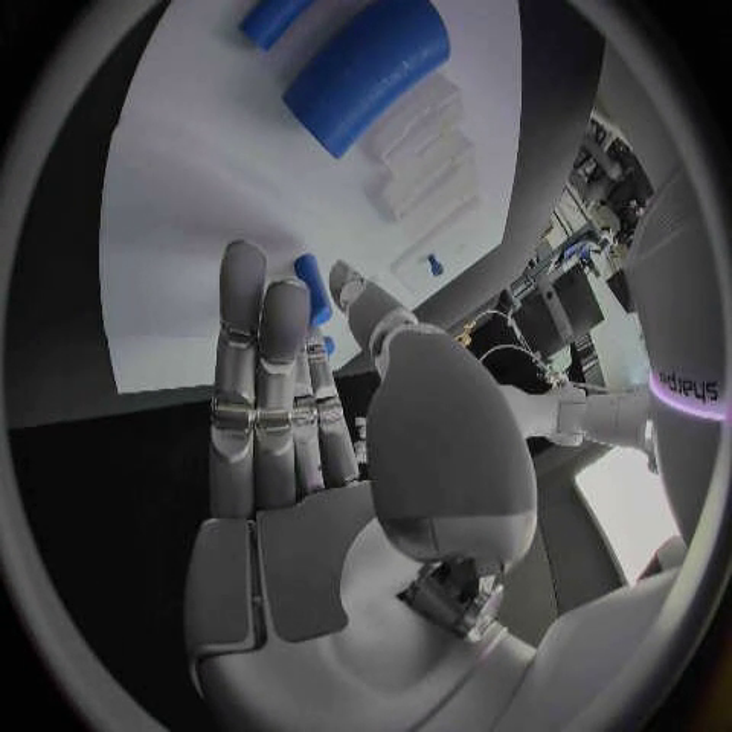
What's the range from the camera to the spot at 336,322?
10.1 in
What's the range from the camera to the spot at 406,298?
11.6 in
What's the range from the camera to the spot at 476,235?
8.8 in
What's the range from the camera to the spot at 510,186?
6.3 in
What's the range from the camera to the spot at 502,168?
5.3 in
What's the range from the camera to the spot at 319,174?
3.8 in
